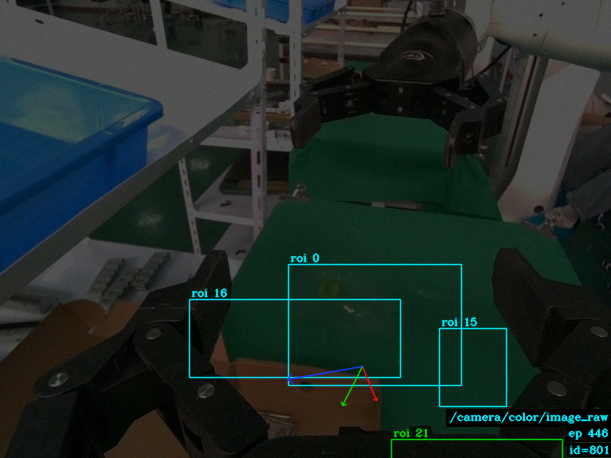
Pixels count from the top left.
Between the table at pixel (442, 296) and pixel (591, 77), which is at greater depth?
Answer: Pixel (591, 77)
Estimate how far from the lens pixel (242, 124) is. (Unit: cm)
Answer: 160.6 cm
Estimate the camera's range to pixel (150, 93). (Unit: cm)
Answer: 57.3 cm
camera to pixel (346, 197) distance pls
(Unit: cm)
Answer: 132.2 cm
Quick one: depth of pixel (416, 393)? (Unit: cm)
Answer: 51.9 cm
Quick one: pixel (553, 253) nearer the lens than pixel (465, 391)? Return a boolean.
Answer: False
